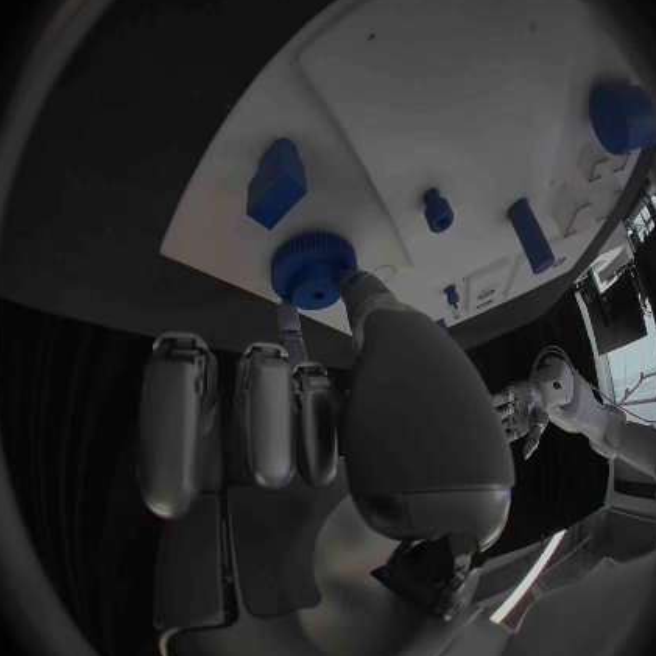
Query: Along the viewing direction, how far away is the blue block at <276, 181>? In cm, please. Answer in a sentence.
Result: It's about 6.4 cm away.
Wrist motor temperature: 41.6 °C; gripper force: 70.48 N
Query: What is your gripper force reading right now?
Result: 70.48 N
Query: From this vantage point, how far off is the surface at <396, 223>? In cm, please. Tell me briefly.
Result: 10.5 cm or so.
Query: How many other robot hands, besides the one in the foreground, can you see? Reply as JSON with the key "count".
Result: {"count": 1}
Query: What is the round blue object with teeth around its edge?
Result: A gear
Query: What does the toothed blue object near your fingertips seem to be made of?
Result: Plastic
